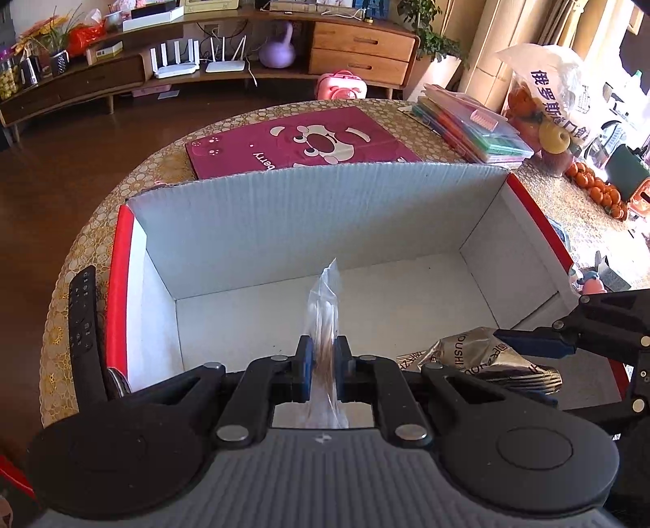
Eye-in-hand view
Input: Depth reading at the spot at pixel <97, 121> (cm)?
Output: 121.6 cm.
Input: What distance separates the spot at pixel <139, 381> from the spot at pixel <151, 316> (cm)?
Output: 5.5 cm.
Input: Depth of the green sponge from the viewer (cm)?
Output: Green sponge not found.
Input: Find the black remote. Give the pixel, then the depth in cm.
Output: <83, 325>, 18.0 cm
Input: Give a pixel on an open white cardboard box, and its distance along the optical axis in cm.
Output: <309, 219>, 19.8 cm
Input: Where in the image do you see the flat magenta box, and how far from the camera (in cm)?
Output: <305, 142>, 33.6 cm
